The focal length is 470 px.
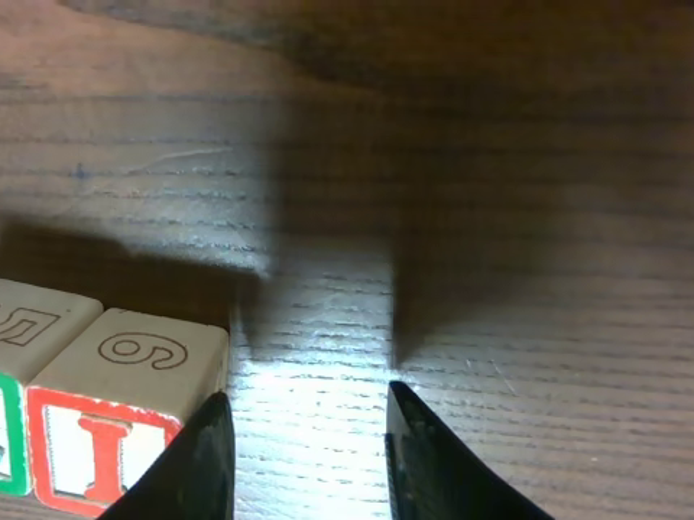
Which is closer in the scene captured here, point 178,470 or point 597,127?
point 178,470

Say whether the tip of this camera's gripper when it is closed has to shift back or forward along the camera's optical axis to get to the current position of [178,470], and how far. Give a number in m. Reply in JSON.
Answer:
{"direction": "back", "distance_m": 0.031}

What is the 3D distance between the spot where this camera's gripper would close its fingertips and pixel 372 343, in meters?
0.025

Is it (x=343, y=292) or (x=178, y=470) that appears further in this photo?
(x=343, y=292)

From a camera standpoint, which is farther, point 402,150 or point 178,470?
point 402,150

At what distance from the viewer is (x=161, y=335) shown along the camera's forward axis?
97 mm

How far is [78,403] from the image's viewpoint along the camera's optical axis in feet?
0.255

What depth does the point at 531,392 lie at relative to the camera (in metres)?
0.108

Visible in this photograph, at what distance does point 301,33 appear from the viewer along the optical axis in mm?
83

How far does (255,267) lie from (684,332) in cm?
8.8

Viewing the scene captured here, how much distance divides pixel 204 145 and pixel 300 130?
1.9 centimetres

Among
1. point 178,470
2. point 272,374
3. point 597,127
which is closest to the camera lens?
point 178,470

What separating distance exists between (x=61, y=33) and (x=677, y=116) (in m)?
0.112

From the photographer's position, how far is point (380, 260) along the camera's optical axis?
0.321ft

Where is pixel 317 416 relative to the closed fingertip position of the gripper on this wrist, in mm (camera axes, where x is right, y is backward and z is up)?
(3, -18, -3)

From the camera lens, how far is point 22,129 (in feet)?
0.294

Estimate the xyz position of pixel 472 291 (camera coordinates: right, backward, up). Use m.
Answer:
(0.025, -0.100, -0.006)

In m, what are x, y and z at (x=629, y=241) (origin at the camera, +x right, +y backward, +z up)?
(0.053, -0.095, 0.003)

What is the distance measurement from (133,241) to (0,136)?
0.114 ft

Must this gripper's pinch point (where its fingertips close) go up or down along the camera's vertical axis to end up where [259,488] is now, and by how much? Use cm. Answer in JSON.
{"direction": "down", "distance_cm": 2.6}

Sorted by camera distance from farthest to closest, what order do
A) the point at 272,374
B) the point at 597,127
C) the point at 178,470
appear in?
1. the point at 272,374
2. the point at 597,127
3. the point at 178,470

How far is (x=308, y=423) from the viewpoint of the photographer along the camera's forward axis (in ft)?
0.372

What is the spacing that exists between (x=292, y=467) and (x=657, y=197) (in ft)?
0.325

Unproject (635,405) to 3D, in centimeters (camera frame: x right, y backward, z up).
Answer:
(6.2, -10.8, -3.1)

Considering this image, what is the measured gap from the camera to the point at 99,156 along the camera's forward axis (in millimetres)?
91

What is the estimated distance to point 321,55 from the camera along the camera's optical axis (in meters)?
0.084

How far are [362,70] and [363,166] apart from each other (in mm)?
17
